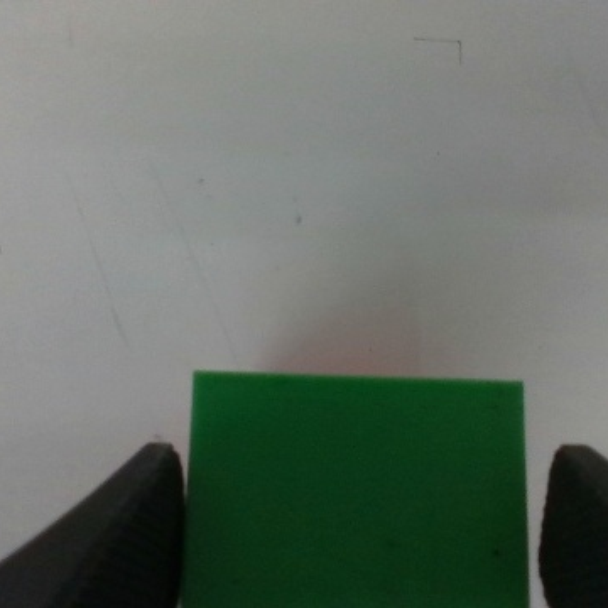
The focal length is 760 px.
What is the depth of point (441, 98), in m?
0.223
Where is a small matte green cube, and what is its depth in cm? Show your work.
Pixel: (358, 472)
Opposite edges: (188, 489), (524, 489)
Size in pixels = 524 - 188 = 336 px
Physical size: about 5.0 cm
Distance = focal length * physical size / size in pixels = 760 * 5.0 / 336 = 11.3 cm
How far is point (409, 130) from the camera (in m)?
0.221
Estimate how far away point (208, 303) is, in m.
0.209
